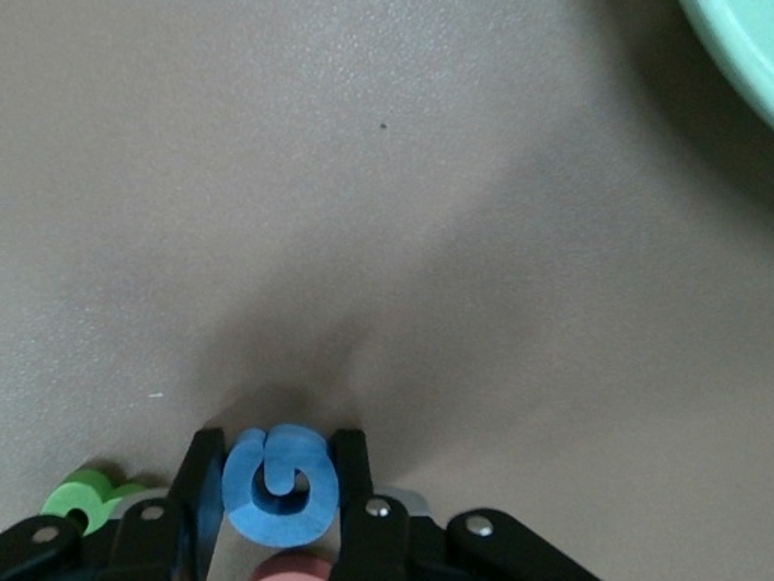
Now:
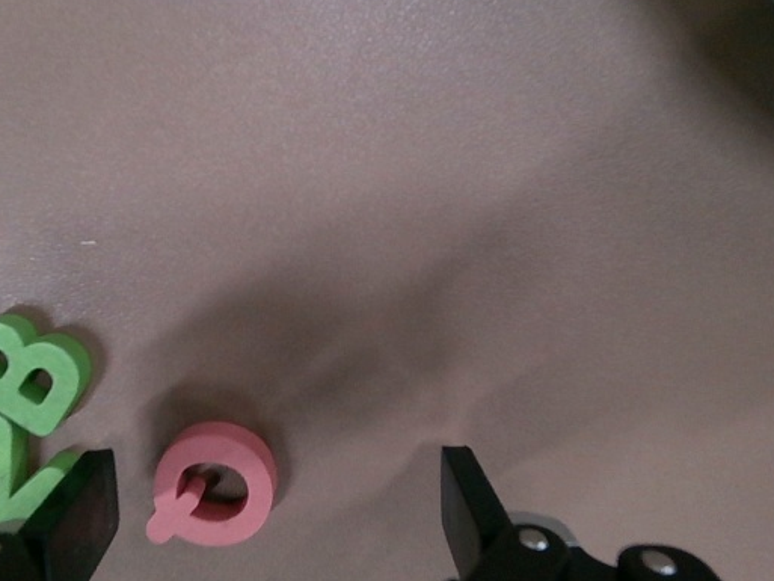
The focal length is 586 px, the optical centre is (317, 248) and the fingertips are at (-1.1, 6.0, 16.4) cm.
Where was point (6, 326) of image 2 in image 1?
[84, 485]
